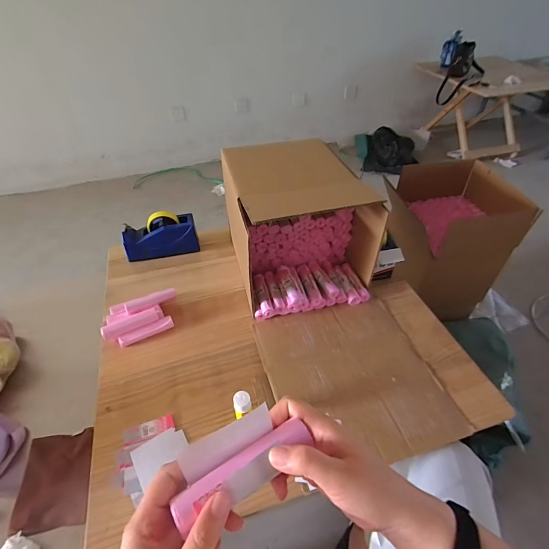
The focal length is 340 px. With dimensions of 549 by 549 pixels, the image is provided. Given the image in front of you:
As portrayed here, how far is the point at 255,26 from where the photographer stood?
2.12 m

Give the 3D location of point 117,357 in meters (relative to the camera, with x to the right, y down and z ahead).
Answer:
(-0.340, 0.180, 0.729)

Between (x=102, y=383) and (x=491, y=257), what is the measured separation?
109.7cm

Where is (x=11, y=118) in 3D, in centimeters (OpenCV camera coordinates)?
(-159.3, -94.1, 204.0)

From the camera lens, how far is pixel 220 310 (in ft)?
2.75

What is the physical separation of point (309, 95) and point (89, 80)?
1.42 meters

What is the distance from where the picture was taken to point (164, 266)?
3.158ft

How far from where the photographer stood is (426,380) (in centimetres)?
68.8

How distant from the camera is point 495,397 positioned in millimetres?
651

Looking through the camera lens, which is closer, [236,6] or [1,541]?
[1,541]

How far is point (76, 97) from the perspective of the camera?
2.05 metres

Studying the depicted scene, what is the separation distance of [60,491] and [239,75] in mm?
2331

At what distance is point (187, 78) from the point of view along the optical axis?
2085mm

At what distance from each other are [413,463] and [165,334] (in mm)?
572

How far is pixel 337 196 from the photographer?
0.71m

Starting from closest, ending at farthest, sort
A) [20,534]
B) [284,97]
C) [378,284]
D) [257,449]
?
[257,449] → [20,534] → [378,284] → [284,97]

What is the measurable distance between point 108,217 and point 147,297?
1.38 meters

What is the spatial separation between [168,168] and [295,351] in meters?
2.03

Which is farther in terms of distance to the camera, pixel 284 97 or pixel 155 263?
pixel 284 97

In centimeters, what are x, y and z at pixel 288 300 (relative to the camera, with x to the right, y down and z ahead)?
(3.1, 5.9, 78.4)

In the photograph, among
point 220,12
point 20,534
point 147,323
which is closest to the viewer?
point 20,534

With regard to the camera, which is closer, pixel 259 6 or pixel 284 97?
pixel 259 6

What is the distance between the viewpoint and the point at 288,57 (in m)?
2.27
